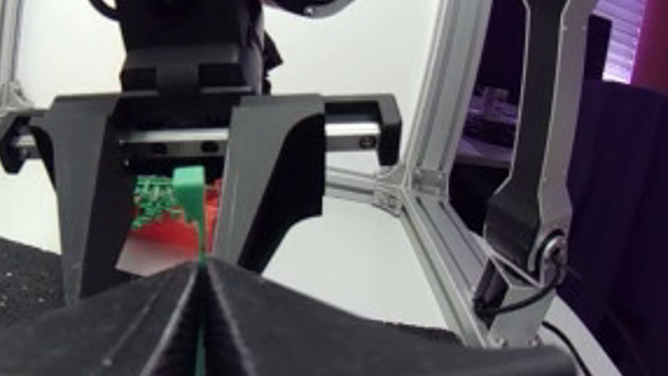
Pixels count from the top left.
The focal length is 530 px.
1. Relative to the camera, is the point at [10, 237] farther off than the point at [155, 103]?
yes
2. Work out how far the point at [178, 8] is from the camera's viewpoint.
Looks like 17.9 centimeters.
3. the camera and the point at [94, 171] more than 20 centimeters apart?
no
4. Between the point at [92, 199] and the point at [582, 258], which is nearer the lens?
The point at [92, 199] is in front.
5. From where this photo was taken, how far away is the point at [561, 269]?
It's 48.0 centimeters away.
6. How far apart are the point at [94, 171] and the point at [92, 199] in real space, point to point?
The distance is about 1.0 centimeters.
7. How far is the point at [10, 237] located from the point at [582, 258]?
The distance is about 112.4 centimeters.
